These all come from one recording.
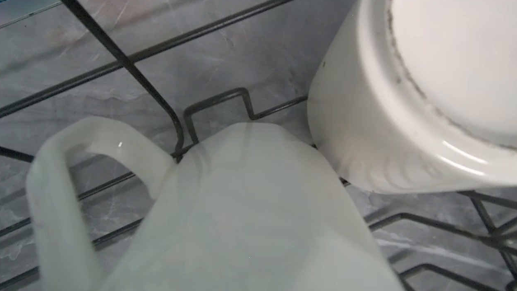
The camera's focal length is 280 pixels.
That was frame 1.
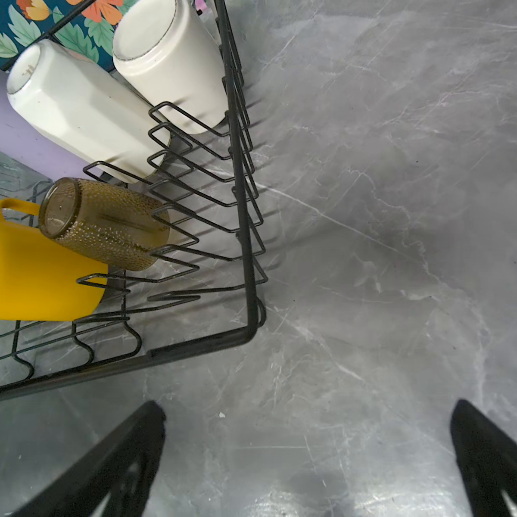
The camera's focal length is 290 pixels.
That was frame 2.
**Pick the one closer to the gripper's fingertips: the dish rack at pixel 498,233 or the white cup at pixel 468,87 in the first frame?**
The white cup.

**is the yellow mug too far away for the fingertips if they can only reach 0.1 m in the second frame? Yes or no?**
Yes.

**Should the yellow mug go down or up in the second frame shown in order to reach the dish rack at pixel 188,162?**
Up.

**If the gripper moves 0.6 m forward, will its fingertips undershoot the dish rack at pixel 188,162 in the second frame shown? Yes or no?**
No.

